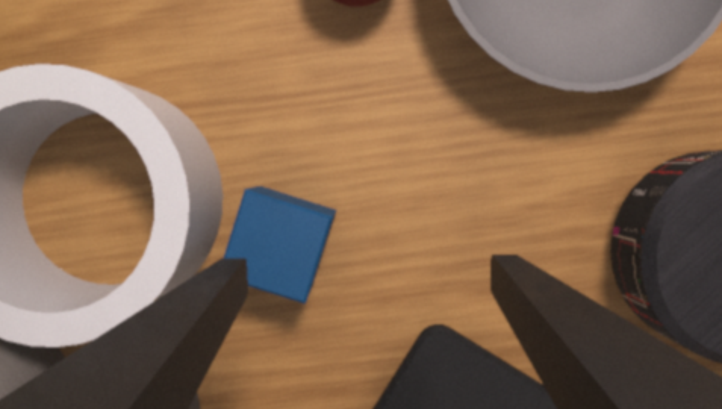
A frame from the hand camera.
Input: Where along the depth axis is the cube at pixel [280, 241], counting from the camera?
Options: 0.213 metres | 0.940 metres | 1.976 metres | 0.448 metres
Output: 0.213 metres
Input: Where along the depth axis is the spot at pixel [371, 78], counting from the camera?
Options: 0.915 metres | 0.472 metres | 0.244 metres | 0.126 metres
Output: 0.244 metres
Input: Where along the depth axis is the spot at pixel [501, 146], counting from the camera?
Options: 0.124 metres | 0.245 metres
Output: 0.245 metres
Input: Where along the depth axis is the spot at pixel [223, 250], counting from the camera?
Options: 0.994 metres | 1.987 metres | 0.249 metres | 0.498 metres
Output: 0.249 metres
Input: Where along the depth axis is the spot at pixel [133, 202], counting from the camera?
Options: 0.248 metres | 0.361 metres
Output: 0.248 metres
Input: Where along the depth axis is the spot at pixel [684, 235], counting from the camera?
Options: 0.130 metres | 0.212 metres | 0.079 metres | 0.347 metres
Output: 0.212 metres
